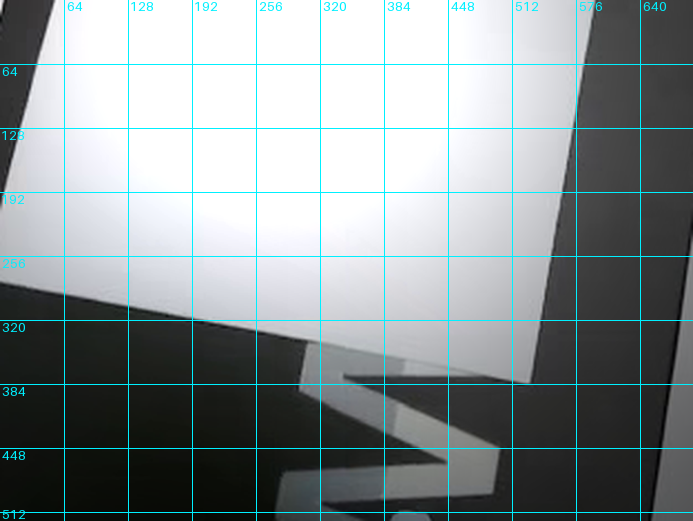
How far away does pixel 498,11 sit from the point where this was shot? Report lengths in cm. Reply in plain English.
Pixel 498,11 sits about 17.3 cm away.
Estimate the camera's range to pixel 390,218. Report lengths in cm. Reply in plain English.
Around 18.0 cm.
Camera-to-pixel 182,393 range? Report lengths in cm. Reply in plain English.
Estimated at 18.9 cm.
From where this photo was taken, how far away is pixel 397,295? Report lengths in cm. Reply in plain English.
The camera is 18.1 cm from pixel 397,295.
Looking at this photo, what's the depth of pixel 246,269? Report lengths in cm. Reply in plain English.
That's 18.5 cm.
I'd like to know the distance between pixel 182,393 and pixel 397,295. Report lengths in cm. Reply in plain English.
Somewhere around 5.6 cm.
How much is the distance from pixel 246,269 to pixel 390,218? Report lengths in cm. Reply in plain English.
roughly 3.6 cm
